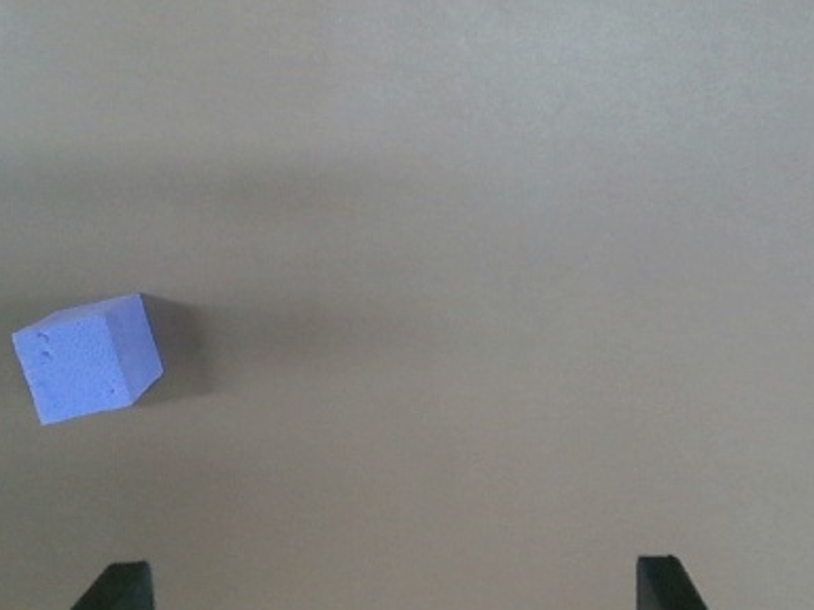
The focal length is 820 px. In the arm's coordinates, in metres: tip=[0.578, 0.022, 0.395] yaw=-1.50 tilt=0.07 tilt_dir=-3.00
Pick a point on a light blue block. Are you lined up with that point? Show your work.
Light blue block: pixel (92, 356)
Spot straight below the gripper: (427, 247)
Offset right in the image ≈ -0.203 m
Offset up in the image ≈ -0.053 m
Image right, in the arm's axes = (cos(yaw), sin(yaw)) = (cos(-1.50), sin(-1.50)) = (0.071, -0.997)
Image up, in the arm's axes = (-sin(yaw), cos(yaw)) = (0.997, 0.071)
Move = offset right · image right + offset up · image up = -0.203 · (0.071, -0.997) + (-0.053) · (0.997, 0.071) = (-0.067, 0.199) m
Target = tip + move = (0.578, 0.022) + (-0.067, 0.199) = (0.511, 0.221) m
Length of the move = √((-0.067)² + 0.199²) = 0.210 m
Lined up (within 0.02 m)? 0.210 ≥ 0.02, so no
